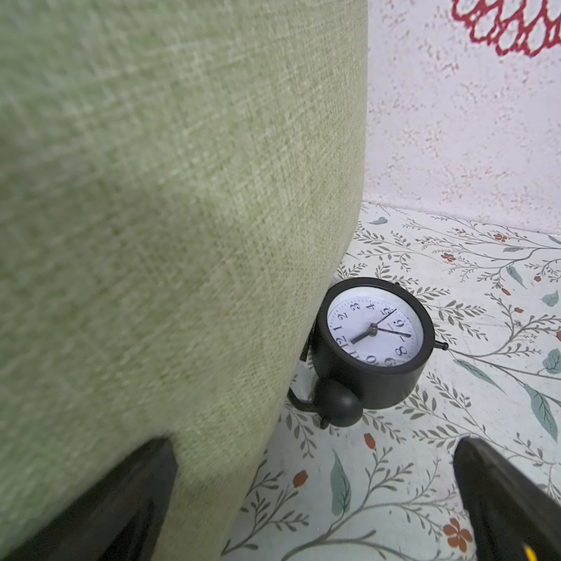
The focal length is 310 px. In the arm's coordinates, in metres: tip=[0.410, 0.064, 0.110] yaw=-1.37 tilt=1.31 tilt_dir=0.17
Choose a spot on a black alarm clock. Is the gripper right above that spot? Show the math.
Black alarm clock: pixel (374, 334)
Going straight down, the gripper lands at: (306, 538)
Gap right in the picture ≈ 0.044 m
Gap up in the picture ≈ 0.107 m
Picture right, in the arm's axes = (cos(yaw), sin(yaw)) = (cos(-1.37), sin(-1.37)) = (0.199, -0.980)
Picture up, in the arm's axes = (-sin(yaw), cos(yaw)) = (0.980, 0.199)
Move = gap right × picture right + gap up × picture up = 0.044 × (0.199, -0.980) + 0.107 × (0.980, 0.199) = (0.114, -0.022) m
Goal = tip + move = (0.410, 0.064) + (0.114, -0.022) = (0.524, 0.042) m
Distance to move = √(0.114² + (-0.022)²) = 0.116 m
Lined up (within 0.02 m)? 0.116 ≥ 0.02, so no
